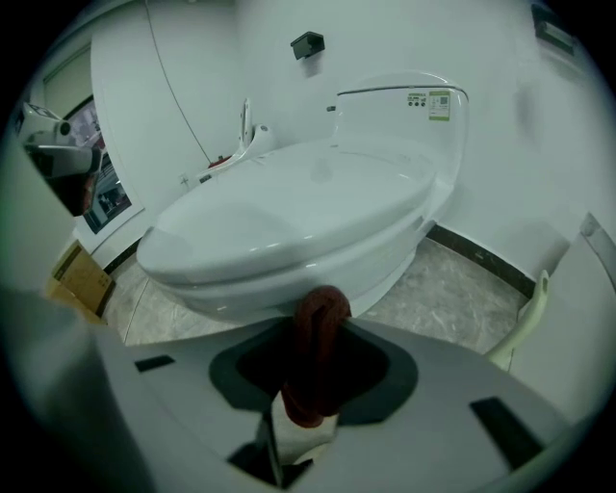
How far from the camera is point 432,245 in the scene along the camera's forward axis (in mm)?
630

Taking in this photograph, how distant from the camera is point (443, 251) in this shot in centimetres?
58.6

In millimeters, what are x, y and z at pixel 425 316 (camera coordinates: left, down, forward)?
(-389, 244, 401)

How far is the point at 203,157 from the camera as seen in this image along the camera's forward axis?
3.781 ft

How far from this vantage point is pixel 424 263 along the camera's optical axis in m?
0.56

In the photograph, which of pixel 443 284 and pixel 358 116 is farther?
pixel 443 284

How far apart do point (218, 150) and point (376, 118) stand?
1642 millimetres

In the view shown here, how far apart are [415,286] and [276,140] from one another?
1202 mm

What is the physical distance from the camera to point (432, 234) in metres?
0.64

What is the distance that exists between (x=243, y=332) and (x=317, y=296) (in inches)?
1.98

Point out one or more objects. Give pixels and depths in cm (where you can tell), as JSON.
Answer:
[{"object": "dark red cloth", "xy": [323, 306], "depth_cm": 9.3}, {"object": "toilet", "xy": [297, 220]}]

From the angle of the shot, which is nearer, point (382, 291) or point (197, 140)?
point (382, 291)

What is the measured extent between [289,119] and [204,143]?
936mm

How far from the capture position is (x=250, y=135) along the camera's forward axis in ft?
2.51

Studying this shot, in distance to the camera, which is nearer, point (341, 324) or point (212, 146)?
point (341, 324)

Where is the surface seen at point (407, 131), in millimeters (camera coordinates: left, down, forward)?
(-231, -284, 265)

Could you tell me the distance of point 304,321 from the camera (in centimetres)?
9.0

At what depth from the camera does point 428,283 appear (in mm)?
488
